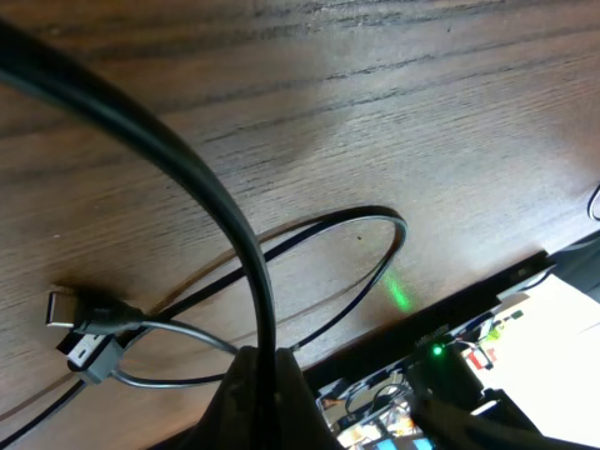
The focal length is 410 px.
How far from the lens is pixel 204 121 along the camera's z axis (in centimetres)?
7.8

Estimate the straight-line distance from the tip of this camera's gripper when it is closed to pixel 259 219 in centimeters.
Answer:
4.2

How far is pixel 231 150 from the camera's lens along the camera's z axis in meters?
0.088

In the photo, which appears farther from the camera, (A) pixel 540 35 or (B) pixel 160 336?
(B) pixel 160 336

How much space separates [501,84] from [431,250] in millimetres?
130

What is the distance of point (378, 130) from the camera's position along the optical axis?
0.363 ft

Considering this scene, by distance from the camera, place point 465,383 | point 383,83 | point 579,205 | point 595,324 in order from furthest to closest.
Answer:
point 595,324 → point 465,383 → point 579,205 → point 383,83

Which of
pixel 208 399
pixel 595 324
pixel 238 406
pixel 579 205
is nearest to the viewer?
pixel 238 406

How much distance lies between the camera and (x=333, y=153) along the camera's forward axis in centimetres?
10.8

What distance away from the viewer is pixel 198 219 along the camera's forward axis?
4.03 inches

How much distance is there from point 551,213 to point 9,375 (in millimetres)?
357

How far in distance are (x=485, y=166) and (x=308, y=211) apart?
0.088 metres

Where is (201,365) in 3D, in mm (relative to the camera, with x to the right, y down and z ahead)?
(-50, 71, 202)

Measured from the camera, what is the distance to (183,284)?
0.413 ft

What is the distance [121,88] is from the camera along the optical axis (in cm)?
6.3

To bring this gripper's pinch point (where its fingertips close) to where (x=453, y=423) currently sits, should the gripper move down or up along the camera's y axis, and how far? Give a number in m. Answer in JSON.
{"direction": "down", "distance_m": 0.024}

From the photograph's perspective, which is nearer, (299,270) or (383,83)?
(383,83)

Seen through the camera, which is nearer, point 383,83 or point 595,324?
point 383,83

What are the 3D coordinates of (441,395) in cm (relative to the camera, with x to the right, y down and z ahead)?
(13.9, 16.8, 40.6)

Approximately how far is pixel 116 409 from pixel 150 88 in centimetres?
18.5

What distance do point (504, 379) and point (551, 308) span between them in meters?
0.542

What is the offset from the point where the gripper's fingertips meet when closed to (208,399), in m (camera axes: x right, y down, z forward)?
(-0.056, 0.085, 0.178)

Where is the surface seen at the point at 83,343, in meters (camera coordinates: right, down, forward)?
(-0.062, 0.034, 0.111)

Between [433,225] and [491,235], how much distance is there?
0.342 ft

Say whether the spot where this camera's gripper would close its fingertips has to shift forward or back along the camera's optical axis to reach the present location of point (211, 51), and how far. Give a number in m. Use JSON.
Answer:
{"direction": "back", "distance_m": 0.028}

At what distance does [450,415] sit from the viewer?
123mm

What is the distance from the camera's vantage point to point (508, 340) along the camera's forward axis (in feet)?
8.844
